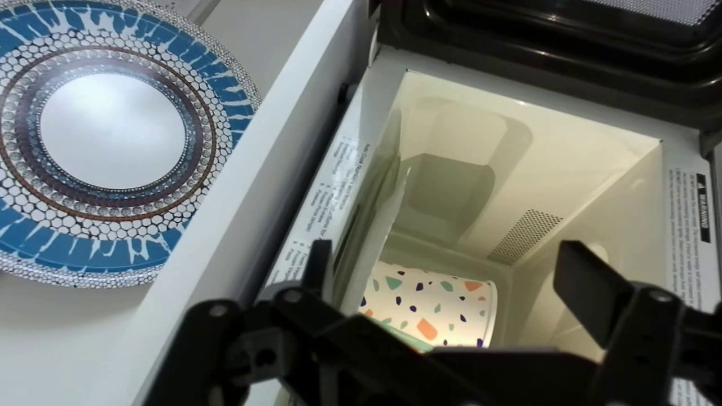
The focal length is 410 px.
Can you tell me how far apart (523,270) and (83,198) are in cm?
56.8

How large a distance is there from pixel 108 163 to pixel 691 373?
63.1cm

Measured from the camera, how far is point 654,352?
8.4 centimetres

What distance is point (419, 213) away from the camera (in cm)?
53.8

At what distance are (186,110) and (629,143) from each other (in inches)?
22.88

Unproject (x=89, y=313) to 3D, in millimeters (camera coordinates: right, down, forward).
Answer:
(-376, 150, 567)

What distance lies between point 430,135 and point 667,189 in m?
0.19

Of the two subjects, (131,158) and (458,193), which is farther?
(131,158)

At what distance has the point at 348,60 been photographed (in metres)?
0.34

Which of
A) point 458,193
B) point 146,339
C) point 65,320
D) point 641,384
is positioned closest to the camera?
point 641,384

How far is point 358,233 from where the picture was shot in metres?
0.29

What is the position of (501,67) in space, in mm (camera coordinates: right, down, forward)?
(102, -102, 308)

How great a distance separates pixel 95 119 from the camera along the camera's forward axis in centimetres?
57.0

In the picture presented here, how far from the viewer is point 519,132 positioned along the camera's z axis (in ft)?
1.15

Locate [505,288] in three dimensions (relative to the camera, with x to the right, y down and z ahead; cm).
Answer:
(18.6, 11.1, 54.5)

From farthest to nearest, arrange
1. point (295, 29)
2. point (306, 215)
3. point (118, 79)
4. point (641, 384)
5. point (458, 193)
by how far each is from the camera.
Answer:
point (295, 29), point (118, 79), point (458, 193), point (306, 215), point (641, 384)

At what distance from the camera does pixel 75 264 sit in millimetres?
508

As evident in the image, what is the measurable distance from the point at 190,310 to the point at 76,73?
0.62 metres

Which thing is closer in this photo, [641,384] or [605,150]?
[641,384]

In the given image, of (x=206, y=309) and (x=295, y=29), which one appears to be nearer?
(x=206, y=309)

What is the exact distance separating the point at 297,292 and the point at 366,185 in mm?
186

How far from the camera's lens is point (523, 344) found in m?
0.47

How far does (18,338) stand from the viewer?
1.777 ft
